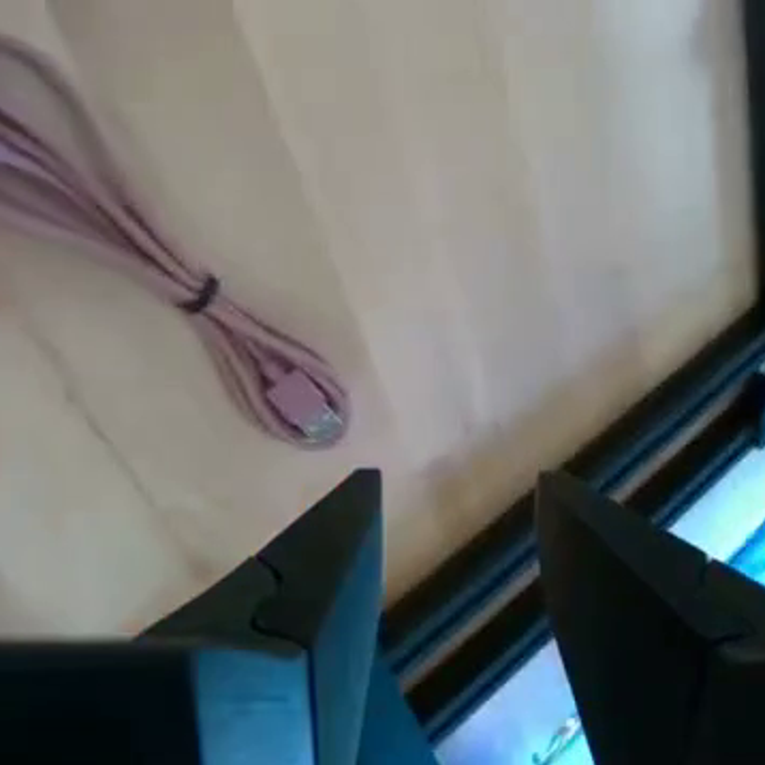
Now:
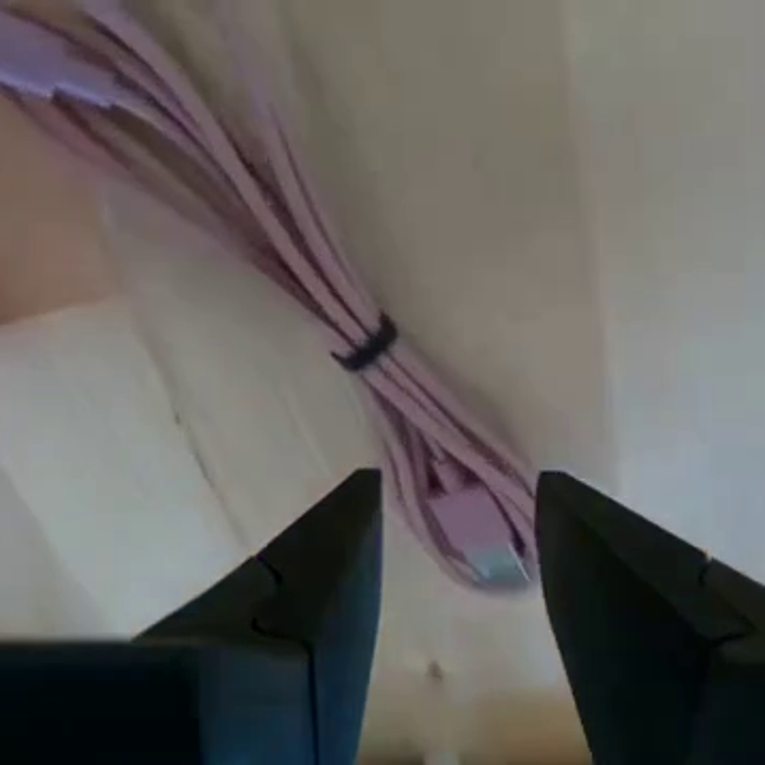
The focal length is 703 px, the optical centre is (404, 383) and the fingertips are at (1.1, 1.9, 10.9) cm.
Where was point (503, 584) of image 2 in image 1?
[326, 437]
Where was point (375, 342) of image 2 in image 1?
[207, 286]
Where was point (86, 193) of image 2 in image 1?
out of view
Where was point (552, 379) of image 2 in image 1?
[307, 283]
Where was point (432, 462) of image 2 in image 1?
[260, 366]
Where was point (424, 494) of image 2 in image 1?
[262, 390]
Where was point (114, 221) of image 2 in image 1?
out of view
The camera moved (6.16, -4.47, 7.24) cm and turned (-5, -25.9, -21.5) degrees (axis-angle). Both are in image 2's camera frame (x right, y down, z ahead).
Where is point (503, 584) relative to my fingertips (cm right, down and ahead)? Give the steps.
Same point in image 1: (326, 437)
Lens distortion: small
With the camera's turn undone = (326, 437) rotated by (5, 25.9, 21.5) degrees = (642, 405)
Shift in y = 405 - 584 = -179 px
Pixels from centre = 405 - 383 = 22 px
Depth = (focal length × move down - pixels from centre × move ahead) / shift = (703 × (-4.47) - 22 × 7.24) / (-179) = (-3142.41 - 159.28) / (-179) = -3301.69 / (-179) = 18.4 cm
Right of the camera = (x - centre x) × depth / focal length = (503 - 404) × 18.4 / 703 = 2.6 cm
Down from the camera = (y - centre y) × depth / focal length = (584 - 383) × 18.4 / 703 = 5.3 cm
From the fingertips = (right, down, depth) - fingertips = (2.6, 5.3, 18.4) - (1.1, 1.9, 10.9) = (1.5, 3.4, 7.5) cm
Is that point where the fingertips would close? no
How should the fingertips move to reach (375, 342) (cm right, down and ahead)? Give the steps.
Same point in image 1: (207, 286)
Lens distortion: small
With the camera's turn undone = (207, 286) rotated by (5, 25.9, 21.5) degrees = (585, 218)
Shift in x = 585 - 375 = 210 px
Pixels from centre = 585 - 404 = 181 px
Depth = (focal length × move right - pixels from centre × move ahead) / shift = (703 × 6.16 - 181 × 7.24) / 210 = (4330.48 - 1310.44) / 210 = 3020.04 / 210 = 14.4 cm
Right of the camera = (x - centre x) × depth / focal length = (375 - 404) × 14.4 / 703 = -0.6 cm
Down from the camera = (y - centre y) × depth / focal length = (342 - 383) × 14.4 / 703 = -0.8 cm
From the fingertips = (right, down, depth) - fingertips = (-0.6, -0.8, 14.4) - (1.1, 1.9, 10.9) = (-1.7, -2.7, 3.5) cm
Is that point where the fingertips would close? no
